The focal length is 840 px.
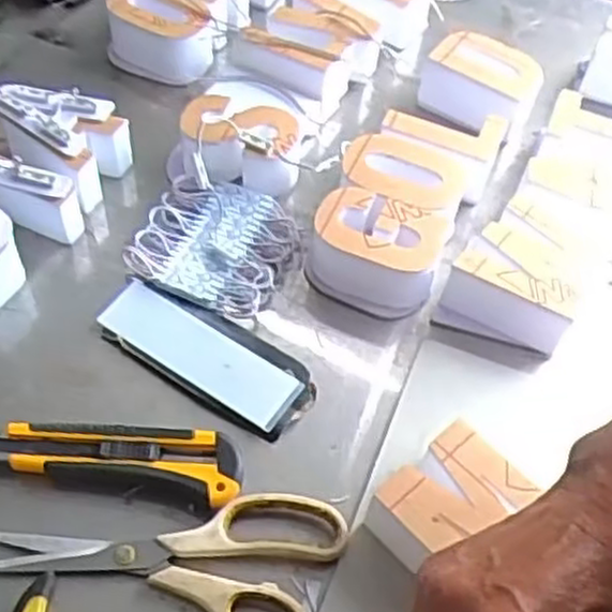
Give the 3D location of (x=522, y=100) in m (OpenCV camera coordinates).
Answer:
(0.163, -0.155, 0.640)

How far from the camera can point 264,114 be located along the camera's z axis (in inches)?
23.92

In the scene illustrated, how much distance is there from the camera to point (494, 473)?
0.455m

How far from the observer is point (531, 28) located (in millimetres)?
774

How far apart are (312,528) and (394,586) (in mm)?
55

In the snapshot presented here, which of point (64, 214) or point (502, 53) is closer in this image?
point (64, 214)

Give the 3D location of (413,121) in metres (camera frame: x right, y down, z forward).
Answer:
(0.078, -0.133, 0.614)

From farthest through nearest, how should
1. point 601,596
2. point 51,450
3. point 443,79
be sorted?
point 443,79 → point 51,450 → point 601,596

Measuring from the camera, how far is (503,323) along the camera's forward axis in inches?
21.67

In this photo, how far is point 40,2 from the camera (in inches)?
28.91

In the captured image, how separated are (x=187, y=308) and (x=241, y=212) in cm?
8.7

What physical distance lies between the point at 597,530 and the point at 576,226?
0.296 metres

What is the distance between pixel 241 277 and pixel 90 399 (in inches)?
5.04

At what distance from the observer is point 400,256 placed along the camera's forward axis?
540 mm

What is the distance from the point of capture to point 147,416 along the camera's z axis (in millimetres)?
510

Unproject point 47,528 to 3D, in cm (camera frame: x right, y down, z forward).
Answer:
(-14.3, 12.4, 45.9)

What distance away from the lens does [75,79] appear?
2.305 ft

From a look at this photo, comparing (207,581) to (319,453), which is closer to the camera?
(207,581)

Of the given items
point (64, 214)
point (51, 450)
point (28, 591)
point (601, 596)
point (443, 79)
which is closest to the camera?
point (601, 596)

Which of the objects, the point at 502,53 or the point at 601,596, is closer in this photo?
the point at 601,596

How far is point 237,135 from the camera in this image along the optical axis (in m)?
0.589

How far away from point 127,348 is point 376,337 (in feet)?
0.544

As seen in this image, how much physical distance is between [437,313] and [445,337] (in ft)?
0.055
